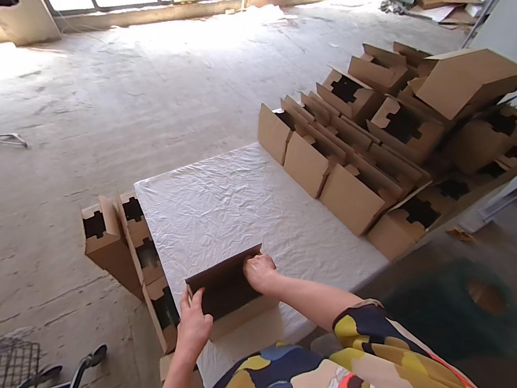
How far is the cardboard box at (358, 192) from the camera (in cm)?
91.1
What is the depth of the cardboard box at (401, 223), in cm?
83.4
